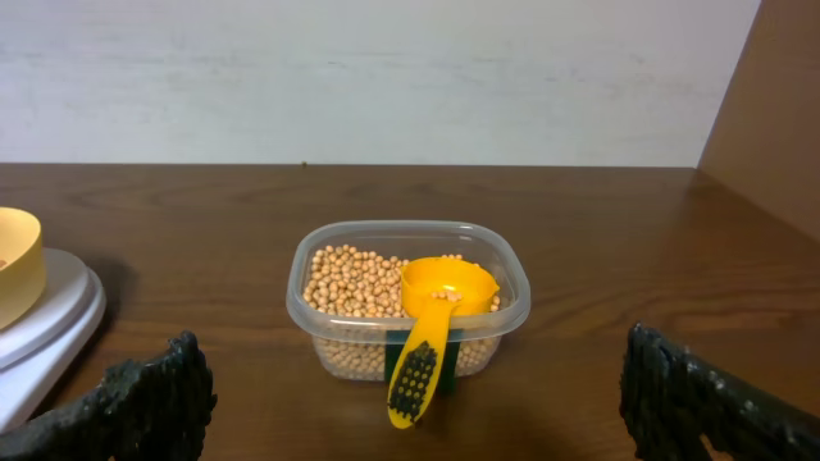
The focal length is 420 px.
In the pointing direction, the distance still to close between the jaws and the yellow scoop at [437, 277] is 194 millimetres.
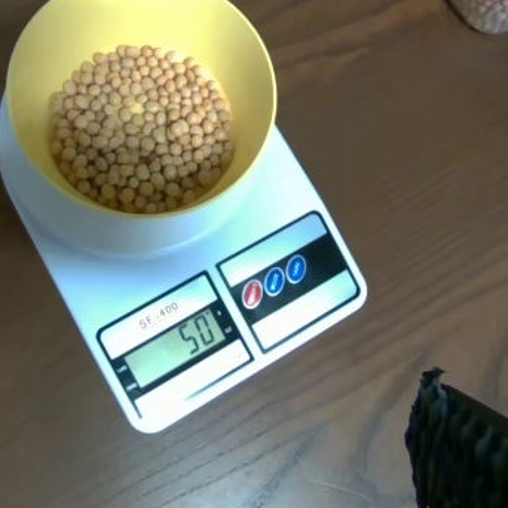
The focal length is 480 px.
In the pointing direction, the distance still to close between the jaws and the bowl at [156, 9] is 191 millimetres.
